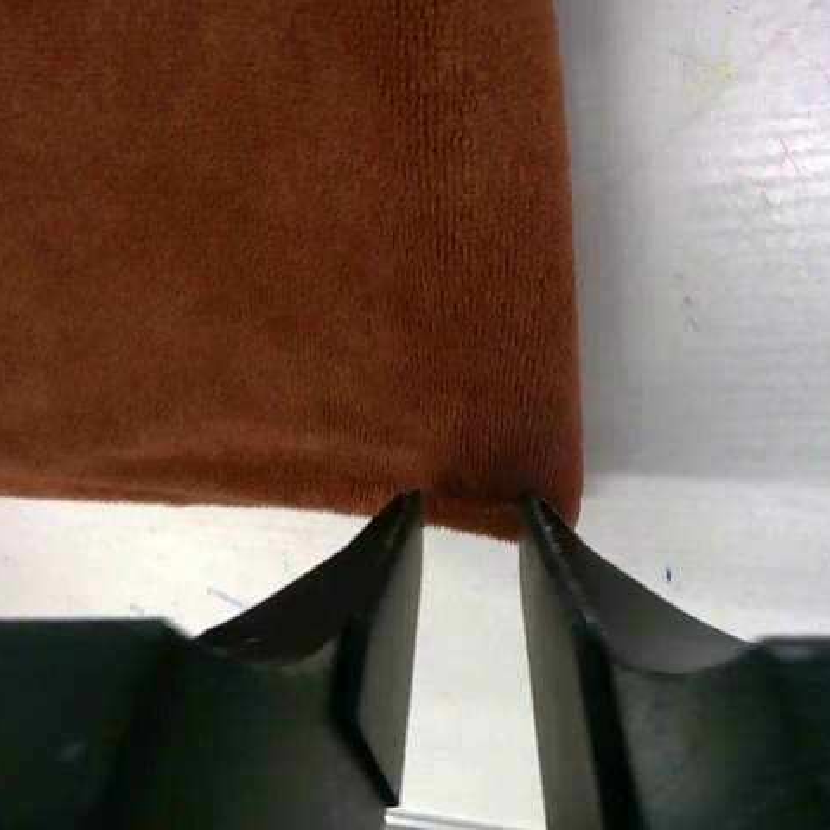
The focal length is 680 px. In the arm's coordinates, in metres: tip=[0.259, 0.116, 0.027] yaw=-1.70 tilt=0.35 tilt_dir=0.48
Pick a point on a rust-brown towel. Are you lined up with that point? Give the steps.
Rust-brown towel: at (241, 251)
Going straight down, the gripper lands at: (472, 496)
Error right in the image ≈ -0.043 m
Error up in the image ≈ 0.055 m
Image right, in the arm's axes = (cos(yaw), sin(yaw)) = (cos(-1.70), sin(-1.70)) = (-0.129, -0.992)
Image up, in the arm's axes = (-sin(yaw), cos(yaw)) = (0.992, -0.129)
Move = error right × image right + error up × image up = -0.043 × (-0.129, -0.992) + 0.055 × (0.992, -0.129) = (0.060, 0.036) m
Target = tip + move = (0.259, 0.116) + (0.060, 0.036) = (0.319, 0.152) m
Distance to move = √(0.060² + 0.036²) = 0.070 m
Lined up (within 0.02 m)? 0.070 ≥ 0.02, so no
